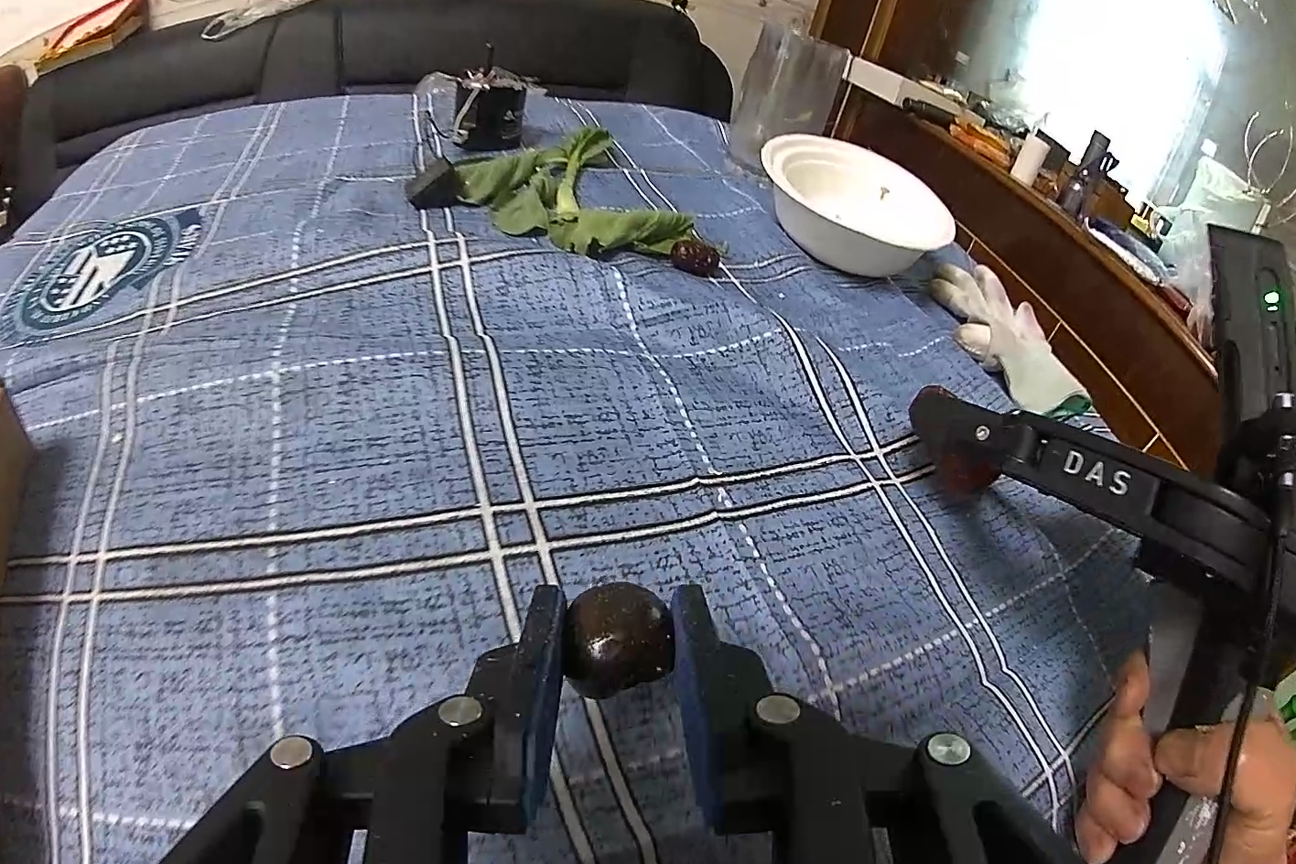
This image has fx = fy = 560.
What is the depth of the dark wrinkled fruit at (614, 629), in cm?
11.5
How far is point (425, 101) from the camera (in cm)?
45.8
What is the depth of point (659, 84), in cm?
104.9
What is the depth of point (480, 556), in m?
0.16
